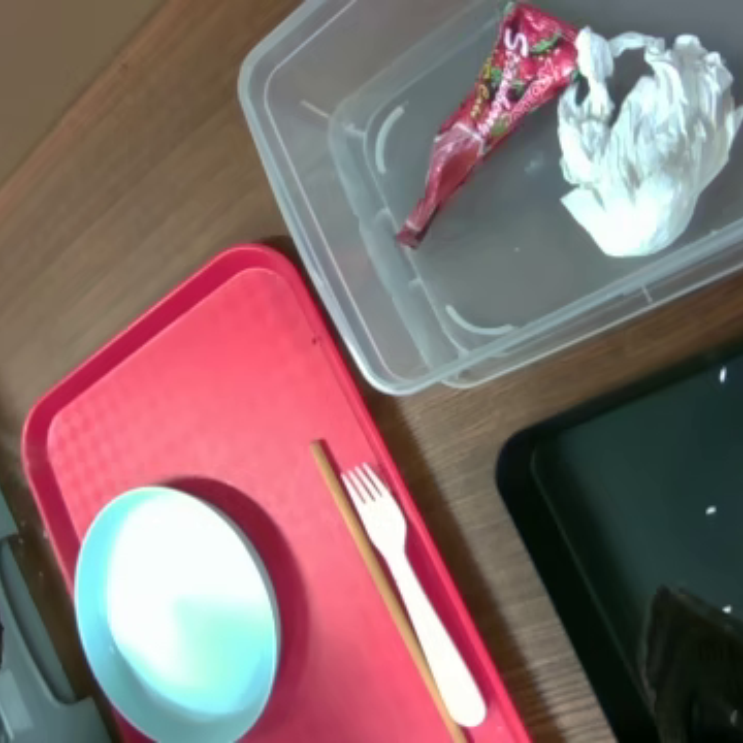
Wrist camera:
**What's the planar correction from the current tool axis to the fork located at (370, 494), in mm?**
Right by 29 mm, down by 166 mm

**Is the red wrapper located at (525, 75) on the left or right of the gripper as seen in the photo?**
Right

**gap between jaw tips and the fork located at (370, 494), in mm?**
315 mm

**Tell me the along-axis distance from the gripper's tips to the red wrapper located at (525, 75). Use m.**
0.306 m

